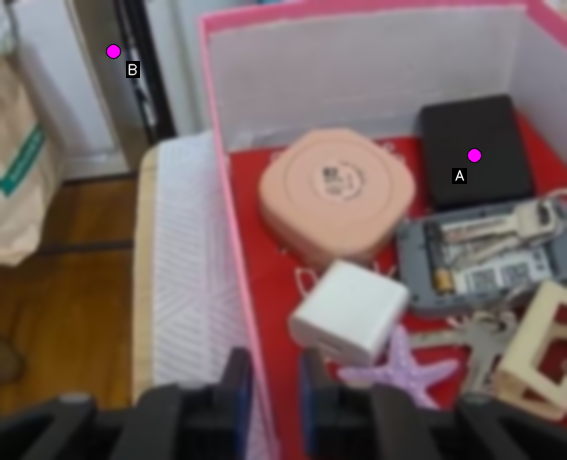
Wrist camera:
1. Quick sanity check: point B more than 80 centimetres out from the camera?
Yes
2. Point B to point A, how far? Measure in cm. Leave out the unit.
112.1
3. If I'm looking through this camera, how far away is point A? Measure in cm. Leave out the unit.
30.0
